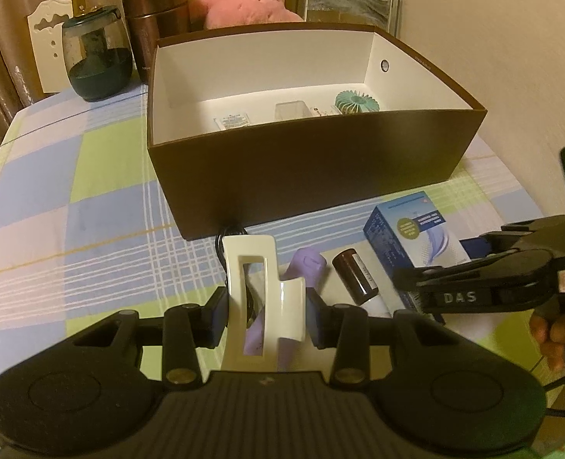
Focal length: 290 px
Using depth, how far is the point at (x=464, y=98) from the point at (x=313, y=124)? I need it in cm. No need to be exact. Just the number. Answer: 22
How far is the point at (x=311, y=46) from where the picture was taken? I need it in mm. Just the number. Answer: 371
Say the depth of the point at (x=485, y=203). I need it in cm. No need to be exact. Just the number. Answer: 33
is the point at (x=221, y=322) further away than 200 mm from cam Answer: No.
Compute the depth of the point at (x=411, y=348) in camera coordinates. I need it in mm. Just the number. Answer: 70
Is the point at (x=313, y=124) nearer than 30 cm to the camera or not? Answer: Yes.
